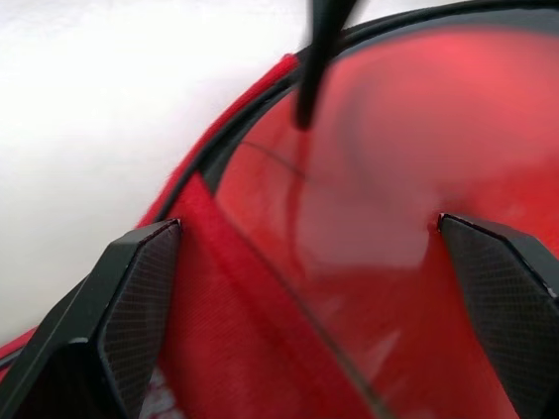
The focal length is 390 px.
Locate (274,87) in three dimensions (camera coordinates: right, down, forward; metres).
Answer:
(-0.002, -0.035, 0.110)

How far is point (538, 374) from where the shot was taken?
6.8cm

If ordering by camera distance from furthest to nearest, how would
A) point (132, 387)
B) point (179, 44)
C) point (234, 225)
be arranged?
point (179, 44) → point (234, 225) → point (132, 387)

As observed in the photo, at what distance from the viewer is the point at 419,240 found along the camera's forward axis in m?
0.100

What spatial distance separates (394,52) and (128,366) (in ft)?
0.354

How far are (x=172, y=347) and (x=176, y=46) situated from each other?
4.13 inches

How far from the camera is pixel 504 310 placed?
7.5 centimetres

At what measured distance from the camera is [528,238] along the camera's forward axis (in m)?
0.078

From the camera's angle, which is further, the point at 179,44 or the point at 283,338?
the point at 179,44

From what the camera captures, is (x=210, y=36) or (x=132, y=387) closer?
(x=132, y=387)

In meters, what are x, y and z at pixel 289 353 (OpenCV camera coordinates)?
(0.002, 0.032, 0.089)

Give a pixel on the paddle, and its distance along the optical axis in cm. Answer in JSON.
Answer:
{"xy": [422, 158], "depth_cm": 11.1}

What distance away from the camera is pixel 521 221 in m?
0.107

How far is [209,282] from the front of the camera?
3.72 inches

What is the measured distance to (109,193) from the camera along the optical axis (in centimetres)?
11.4

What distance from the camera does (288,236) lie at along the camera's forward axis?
0.100 m

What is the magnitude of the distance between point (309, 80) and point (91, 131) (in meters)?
0.072
